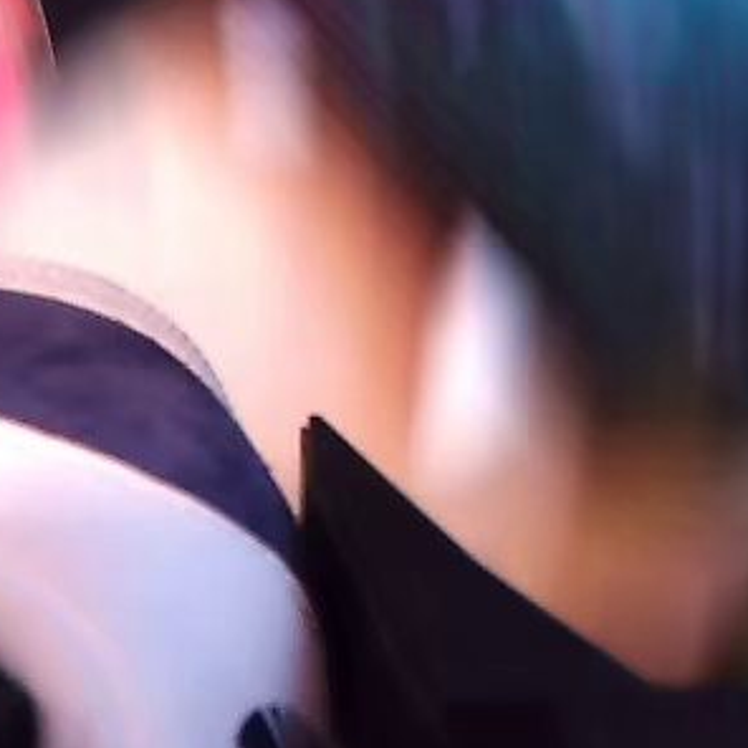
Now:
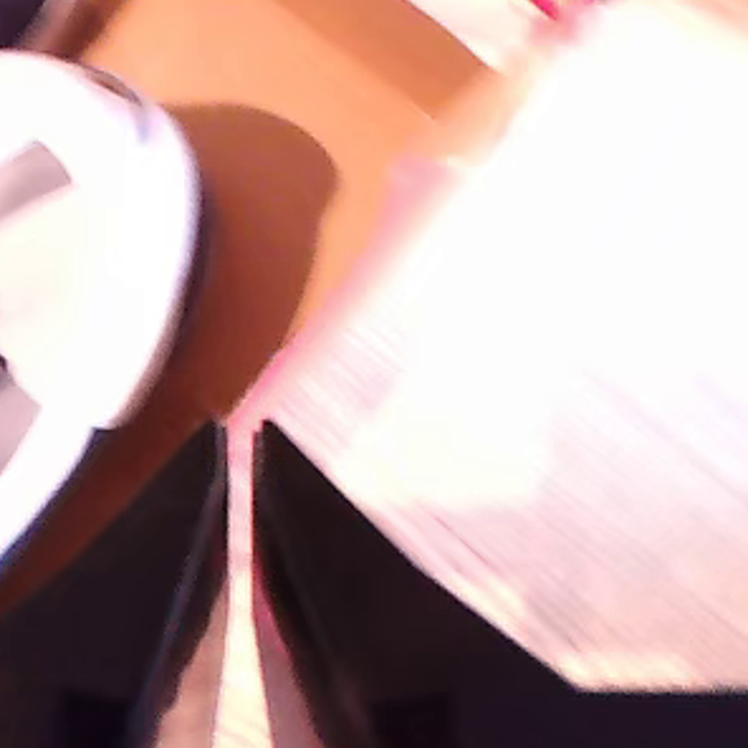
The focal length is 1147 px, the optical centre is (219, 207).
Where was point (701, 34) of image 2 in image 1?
[166, 138]
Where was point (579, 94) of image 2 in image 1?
[78, 163]
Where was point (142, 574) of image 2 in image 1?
on the gripper
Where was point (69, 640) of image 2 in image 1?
on the gripper
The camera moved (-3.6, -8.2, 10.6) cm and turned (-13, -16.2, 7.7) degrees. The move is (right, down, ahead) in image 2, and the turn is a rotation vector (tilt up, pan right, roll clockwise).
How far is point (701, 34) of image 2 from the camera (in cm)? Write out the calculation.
In image 1: (166, 138)
Lens distortion: small
Without the rotation = (166, 138) rotated by (13, 16.2, -7.7) degrees = (472, -153)
Shift in x = 472 - 701 = -229 px
Pixels from centre = 472 - 219 = 253 px
Depth = (focal length * move right - pixels from centre * move ahead) / shift = (1147 * (-3.6) - 253 * 10.6) / (-229) = (-4129.2 - 2681.8) / (-229) = -6811 / (-229) = 29.7 cm
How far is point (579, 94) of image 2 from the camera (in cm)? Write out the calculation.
In image 1: (78, 163)
Lens distortion: small
Without the rotation = (78, 163) rotated by (13, 16.2, -7.7) degrees = (383, -108)
Shift in y = -108 - 94 = -202 px
Pixels from centre = -108 - 207 = -315 px
Depth = (focal length * move down - pixels from centre * move ahead) / shift = (1147 * (-8.2) - (-315) * 10.6) / (-202) = (-9405.4 - (-3339)) / (-202) = -6066.4 / (-202) = 30.0 cm
